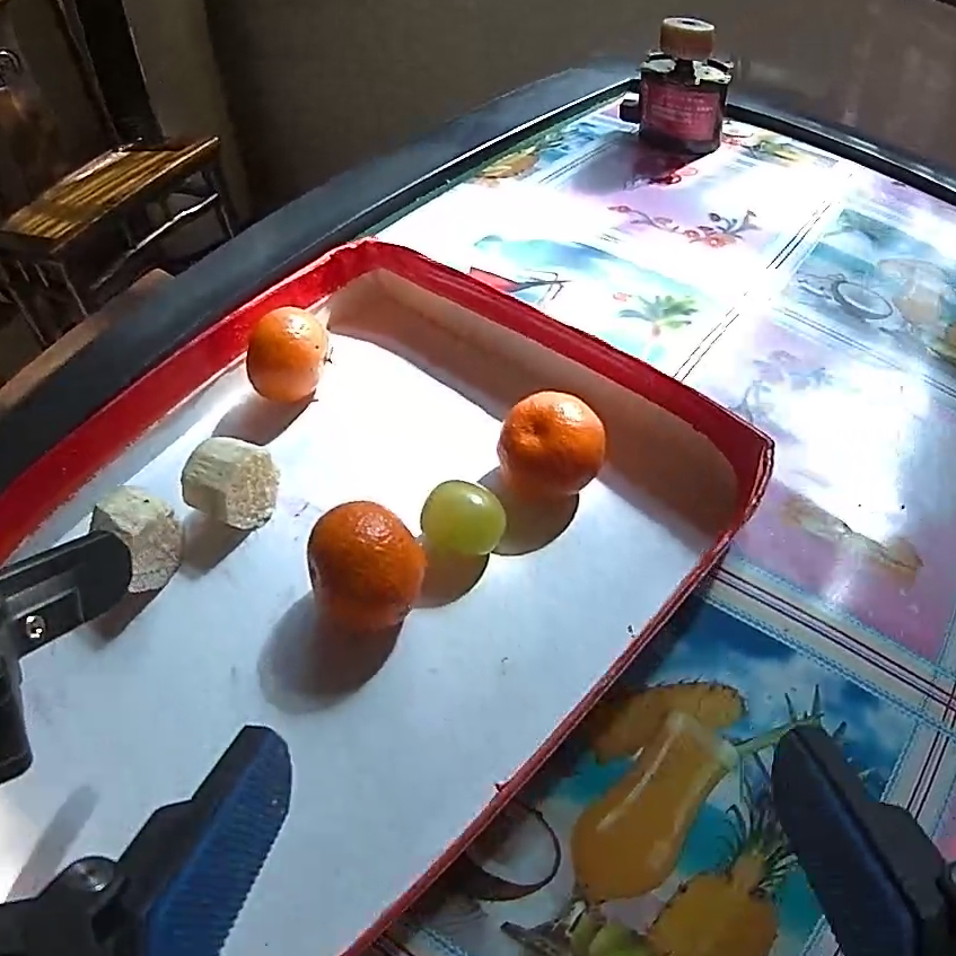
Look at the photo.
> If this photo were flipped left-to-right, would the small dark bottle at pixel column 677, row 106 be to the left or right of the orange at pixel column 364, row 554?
left
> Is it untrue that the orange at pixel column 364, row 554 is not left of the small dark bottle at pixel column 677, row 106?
yes
